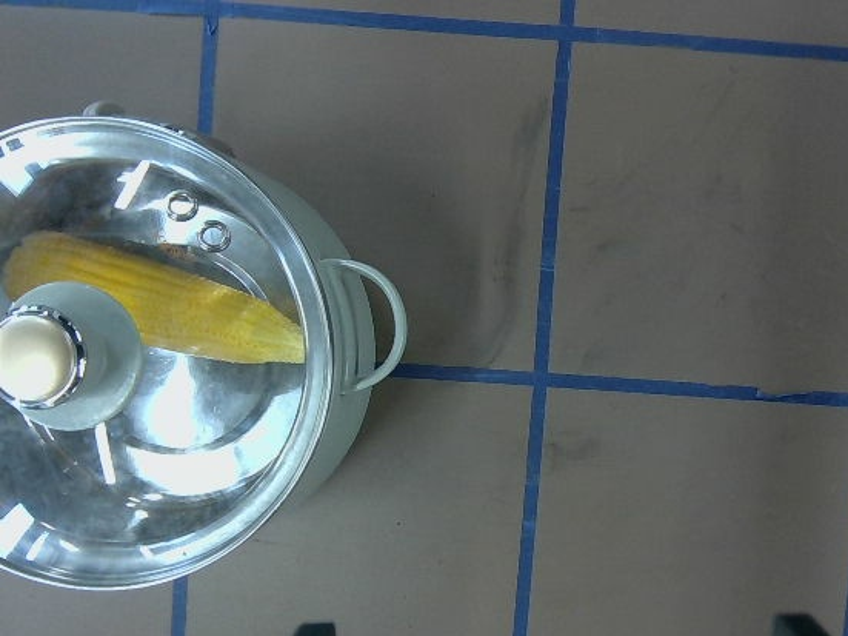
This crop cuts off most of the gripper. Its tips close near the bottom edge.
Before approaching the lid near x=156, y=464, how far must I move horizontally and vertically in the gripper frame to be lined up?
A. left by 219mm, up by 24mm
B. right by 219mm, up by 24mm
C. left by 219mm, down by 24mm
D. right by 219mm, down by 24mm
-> C.
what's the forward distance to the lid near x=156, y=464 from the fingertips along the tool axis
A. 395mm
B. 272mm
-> B.
